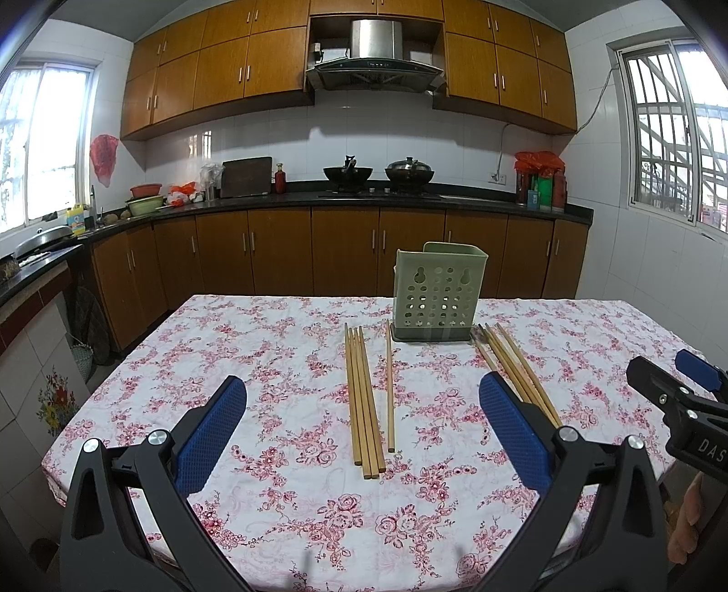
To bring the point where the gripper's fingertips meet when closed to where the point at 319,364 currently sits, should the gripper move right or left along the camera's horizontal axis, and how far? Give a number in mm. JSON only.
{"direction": "left", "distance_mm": 59}

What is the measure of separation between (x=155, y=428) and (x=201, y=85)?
211.2 centimetres

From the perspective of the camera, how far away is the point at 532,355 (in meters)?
0.383

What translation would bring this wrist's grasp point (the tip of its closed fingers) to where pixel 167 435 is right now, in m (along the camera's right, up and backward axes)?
(-0.061, -0.009, 0.067)

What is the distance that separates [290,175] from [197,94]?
3.232ft

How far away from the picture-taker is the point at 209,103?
1350 mm

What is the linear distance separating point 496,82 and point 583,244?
129.7 centimetres

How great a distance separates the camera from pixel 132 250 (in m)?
1.284

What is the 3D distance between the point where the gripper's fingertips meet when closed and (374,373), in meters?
0.236

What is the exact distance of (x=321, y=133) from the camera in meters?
1.805

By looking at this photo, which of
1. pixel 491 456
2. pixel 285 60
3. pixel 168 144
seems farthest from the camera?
pixel 168 144

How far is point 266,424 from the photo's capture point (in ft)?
0.872

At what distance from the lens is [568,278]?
1.655 metres

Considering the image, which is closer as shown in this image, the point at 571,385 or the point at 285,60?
the point at 571,385

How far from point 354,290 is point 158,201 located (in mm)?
1775

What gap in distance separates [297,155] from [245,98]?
2.003 ft

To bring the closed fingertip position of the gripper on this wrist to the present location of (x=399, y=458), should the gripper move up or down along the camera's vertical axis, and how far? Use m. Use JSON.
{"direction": "down", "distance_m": 0.120}

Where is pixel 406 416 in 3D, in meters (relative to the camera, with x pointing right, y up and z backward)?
(0.048, -0.132, -0.286)

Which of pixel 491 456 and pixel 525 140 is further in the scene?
pixel 525 140

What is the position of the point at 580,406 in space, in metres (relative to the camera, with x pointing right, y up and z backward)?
(0.287, -0.145, -0.266)

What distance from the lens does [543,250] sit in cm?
157.7

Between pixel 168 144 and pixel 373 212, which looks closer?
pixel 373 212

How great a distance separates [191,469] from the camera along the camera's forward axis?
6.2cm

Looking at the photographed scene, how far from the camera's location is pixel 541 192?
1.749 meters

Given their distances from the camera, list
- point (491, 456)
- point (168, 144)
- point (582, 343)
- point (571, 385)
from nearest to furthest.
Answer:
point (491, 456) → point (571, 385) → point (582, 343) → point (168, 144)

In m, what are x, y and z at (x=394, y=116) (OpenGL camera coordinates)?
(0.233, 1.321, -1.763)

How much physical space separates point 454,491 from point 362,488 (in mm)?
82
